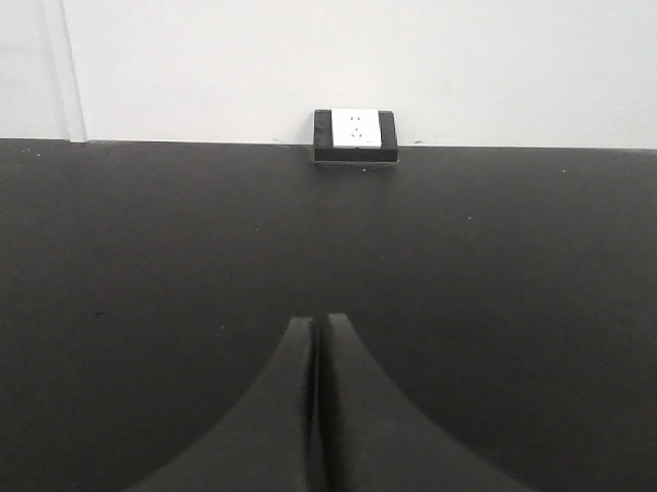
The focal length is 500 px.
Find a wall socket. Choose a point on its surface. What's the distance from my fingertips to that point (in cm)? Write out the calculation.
Where the fingertips would meet: at (318, 349), depth: about 12.0 cm
Wall socket: at (356, 128), depth: about 88.8 cm
Ahead = object depth - fingertip depth = 88.8 - 12.0 = 76.8 cm
Right of the fingertips: about 6.9 cm
Down from the fingertips: about -19.8 cm
Straight-line distance = sqrt(ahead^2 + right^2 + down^2) = sqrt(76.8^2 + 6.9^2 + (-19.8)^2) = 79.6 cm
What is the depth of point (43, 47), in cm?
85.6
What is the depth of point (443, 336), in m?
0.472
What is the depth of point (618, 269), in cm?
59.2
